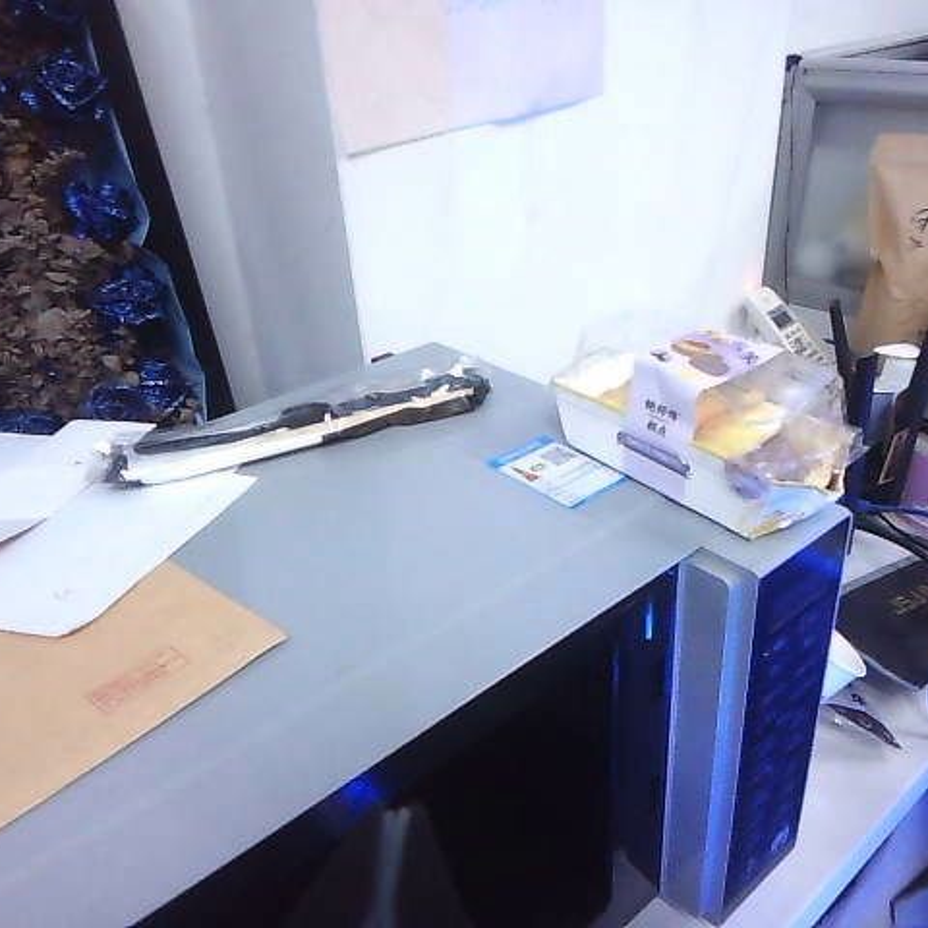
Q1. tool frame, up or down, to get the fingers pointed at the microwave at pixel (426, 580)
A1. Move the gripper down.

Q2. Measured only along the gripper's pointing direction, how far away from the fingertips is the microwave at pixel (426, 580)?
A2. Around 24.1 cm to go.

